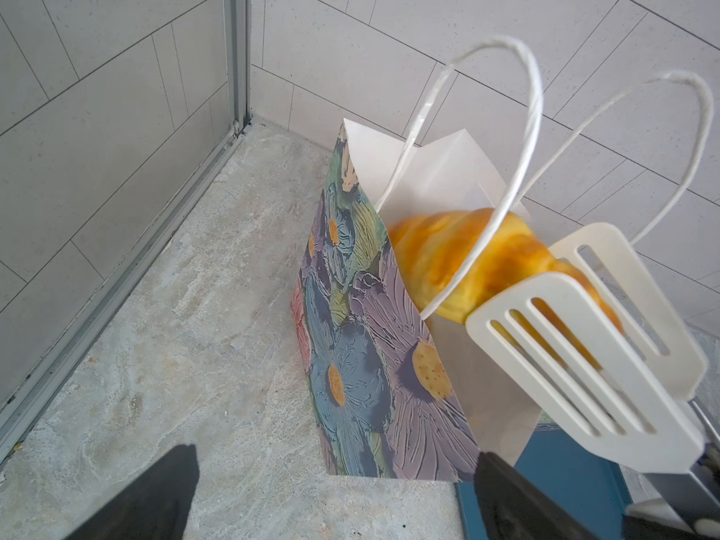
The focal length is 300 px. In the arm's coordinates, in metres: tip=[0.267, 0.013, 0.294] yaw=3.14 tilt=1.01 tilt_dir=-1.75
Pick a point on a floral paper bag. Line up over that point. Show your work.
Floral paper bag: at (359, 355)
Spot straight below the gripper: (265, 471)
Error right in the image ≈ 0.041 m
Error up in the image ≈ 0.062 m
Image right, in the arm's axes = (cos(yaw), sin(yaw)) = (cos(3.14), sin(3.14)) = (-1.000, 0.002)
Image up, in the arm's axes = (-sin(yaw), cos(yaw)) = (-0.002, -1.000)
Move = error right × image right + error up × image up = 0.041 × (-1.000, 0.002) + 0.062 × (-0.002, -1.000) = (-0.041, -0.062) m
Target = tip + move = (0.267, 0.013) + (-0.041, -0.062) = (0.226, -0.049) m
Distance to move = √((-0.041)² + (-0.062)²) = 0.074 m
Already lined up (within 0.02 m)? 0.074 ≥ 0.02, so no
